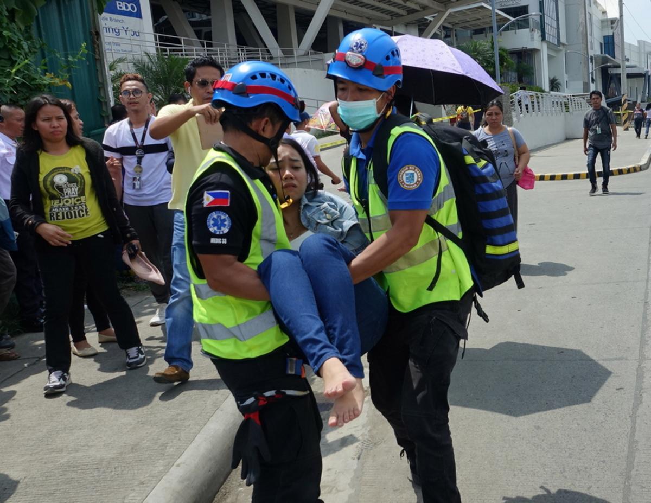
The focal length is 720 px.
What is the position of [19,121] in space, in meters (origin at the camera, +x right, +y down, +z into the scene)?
(-2.92, -1.24, 6.84)

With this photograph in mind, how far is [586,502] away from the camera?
3.31 m

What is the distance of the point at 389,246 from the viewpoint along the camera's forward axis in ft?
8.75

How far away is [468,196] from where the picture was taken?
3.07 metres

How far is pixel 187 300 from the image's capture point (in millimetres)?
4637

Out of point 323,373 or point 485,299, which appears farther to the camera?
point 485,299

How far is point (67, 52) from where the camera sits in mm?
8109

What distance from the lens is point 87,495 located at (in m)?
3.48

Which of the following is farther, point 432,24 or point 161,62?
point 432,24

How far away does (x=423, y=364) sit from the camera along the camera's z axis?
2812 millimetres

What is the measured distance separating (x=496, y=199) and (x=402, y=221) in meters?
0.58

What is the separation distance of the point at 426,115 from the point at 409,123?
60 centimetres

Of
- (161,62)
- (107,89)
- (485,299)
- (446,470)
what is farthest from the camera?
(161,62)

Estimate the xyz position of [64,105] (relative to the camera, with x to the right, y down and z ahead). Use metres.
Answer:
(-1.77, -0.99, 4.87)

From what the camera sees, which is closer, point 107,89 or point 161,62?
point 107,89

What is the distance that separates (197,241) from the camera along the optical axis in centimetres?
231

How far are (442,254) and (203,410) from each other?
2166mm

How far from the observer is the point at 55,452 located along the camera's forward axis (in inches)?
157

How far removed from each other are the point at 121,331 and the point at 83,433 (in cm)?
110

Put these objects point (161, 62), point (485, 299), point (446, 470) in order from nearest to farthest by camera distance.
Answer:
1. point (446, 470)
2. point (485, 299)
3. point (161, 62)

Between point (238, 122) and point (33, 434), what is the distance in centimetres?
280

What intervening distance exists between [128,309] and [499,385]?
269 cm

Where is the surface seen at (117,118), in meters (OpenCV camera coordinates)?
(-2.59, -1.66, 8.92)
